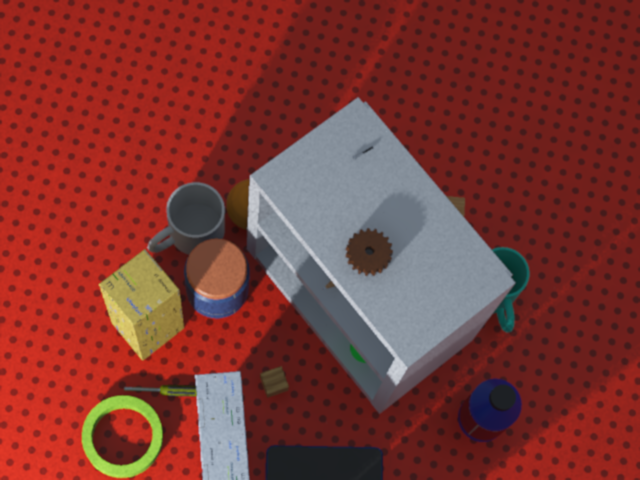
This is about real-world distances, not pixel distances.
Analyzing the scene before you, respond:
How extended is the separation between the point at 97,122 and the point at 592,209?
676 millimetres

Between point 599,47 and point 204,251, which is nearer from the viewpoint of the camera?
point 204,251

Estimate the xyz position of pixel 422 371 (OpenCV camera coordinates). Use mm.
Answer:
(124, 159, 1721)

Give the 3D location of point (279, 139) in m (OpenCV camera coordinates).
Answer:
(-0.055, -0.135, 1.919)

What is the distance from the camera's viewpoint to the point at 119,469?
5.759 ft

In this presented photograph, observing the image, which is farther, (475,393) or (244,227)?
(244,227)

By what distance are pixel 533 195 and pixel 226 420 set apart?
60.3 centimetres

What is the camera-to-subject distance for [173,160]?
6.236 ft

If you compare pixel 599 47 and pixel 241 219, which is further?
pixel 599 47

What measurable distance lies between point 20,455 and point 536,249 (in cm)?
72.0

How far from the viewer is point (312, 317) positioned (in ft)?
6.01

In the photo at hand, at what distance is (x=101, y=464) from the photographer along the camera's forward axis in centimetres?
175.6

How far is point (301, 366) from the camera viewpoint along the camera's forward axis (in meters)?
1.83

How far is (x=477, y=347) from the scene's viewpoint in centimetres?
185.3

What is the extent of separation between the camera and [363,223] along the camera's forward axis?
5.202ft

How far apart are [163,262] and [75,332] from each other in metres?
0.14

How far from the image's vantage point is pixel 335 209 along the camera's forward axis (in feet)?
5.21

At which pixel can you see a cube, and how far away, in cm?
[274, 381], 179.5 cm
